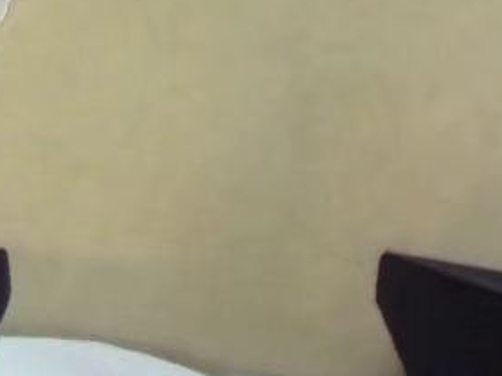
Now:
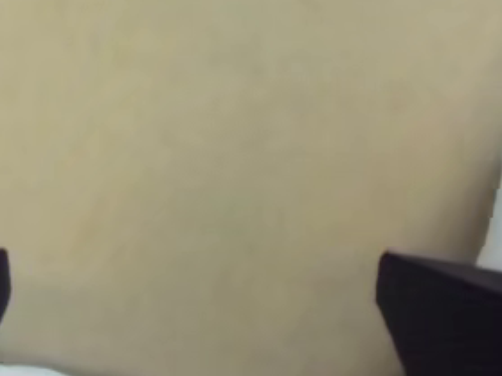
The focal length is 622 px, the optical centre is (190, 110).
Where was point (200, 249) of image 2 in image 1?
[250, 227]
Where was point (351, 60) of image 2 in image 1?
[391, 52]
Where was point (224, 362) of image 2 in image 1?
[271, 336]
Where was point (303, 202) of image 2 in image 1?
[347, 183]
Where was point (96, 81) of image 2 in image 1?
[151, 67]
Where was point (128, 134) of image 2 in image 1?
[182, 117]
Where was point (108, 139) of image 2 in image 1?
[163, 122]
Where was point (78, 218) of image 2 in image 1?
[133, 197]
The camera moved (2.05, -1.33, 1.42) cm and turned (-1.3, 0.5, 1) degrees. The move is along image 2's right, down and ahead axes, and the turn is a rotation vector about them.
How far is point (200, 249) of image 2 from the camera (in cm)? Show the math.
In image 1: (250, 227)
Lens distortion: small
With the camera's turn undone = (250, 227) rotated by (1.3, -0.5, -1) degrees = (246, 211)
Parallax in x = 246 − 200 = 46 px
Pixels from centre = 246 − 190 = 56 px
Depth = (focal length × move right − pixels from centre × move ahead) / parallax = (622 × 2.05 − 56 × 1.42) / 46 = (1275.1 − 79.52) / 46 = 1195.58 / 46 = 26.0 cm
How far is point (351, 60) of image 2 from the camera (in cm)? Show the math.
In image 1: (391, 52)
Lens distortion: too large to triangulate
Depth by eye ≈ 27.1 cm
